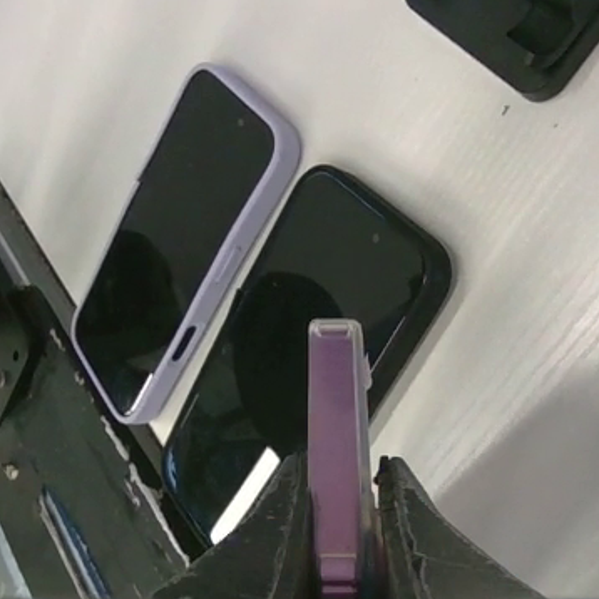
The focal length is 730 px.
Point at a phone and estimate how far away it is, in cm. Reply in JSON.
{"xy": [226, 156], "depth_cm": 28.6}
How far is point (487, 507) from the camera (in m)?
0.22
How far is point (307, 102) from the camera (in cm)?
27.4
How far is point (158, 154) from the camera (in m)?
0.32
